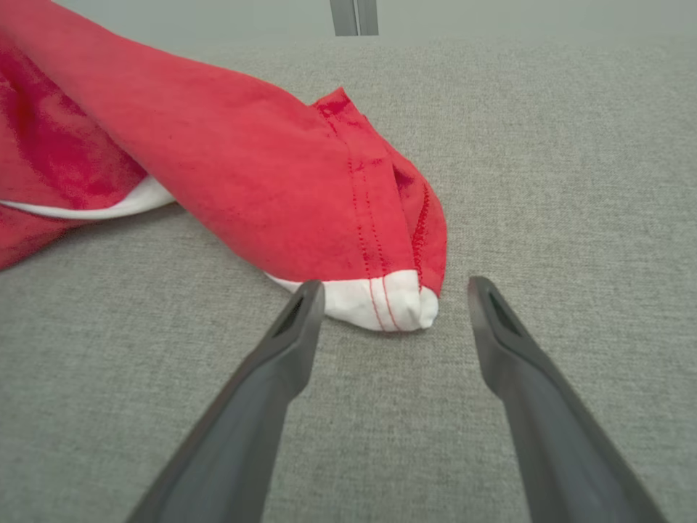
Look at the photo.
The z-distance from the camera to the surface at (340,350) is 130 millimetres.
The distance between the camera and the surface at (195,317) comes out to 149 millimetres.
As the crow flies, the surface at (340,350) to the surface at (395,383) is 23 millimetres.
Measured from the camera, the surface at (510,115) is 202 millimetres away.
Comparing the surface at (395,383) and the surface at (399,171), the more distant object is the surface at (399,171).
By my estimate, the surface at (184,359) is 138 millimetres from the camera.
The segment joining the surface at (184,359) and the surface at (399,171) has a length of 113 millimetres.
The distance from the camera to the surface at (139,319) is 152 millimetres.
